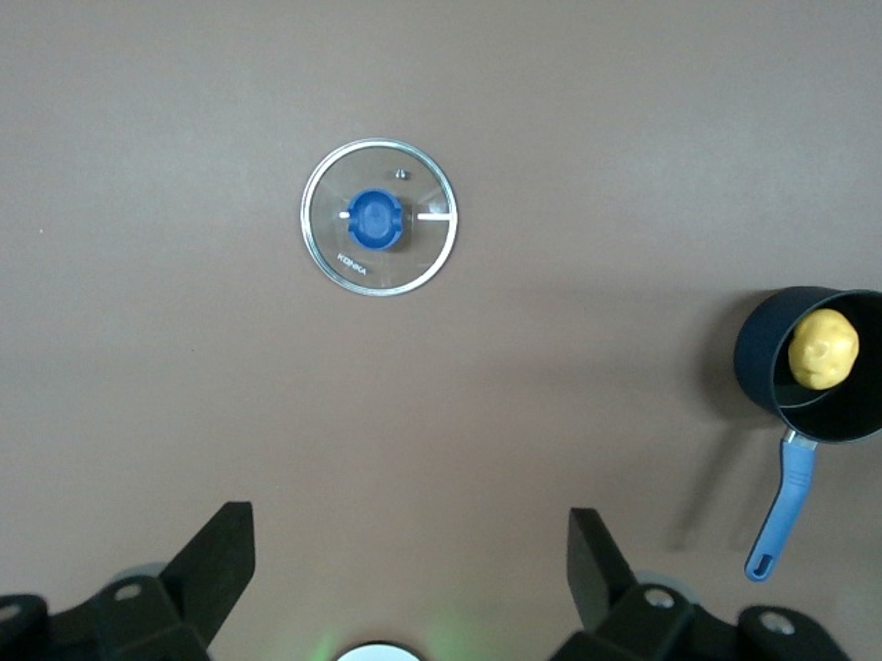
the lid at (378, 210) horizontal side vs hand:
Left.
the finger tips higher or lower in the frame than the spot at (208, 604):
Higher.
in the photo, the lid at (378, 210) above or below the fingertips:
Above.
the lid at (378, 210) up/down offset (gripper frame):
0.157 m up.
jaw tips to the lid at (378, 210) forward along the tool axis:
0.392 m.
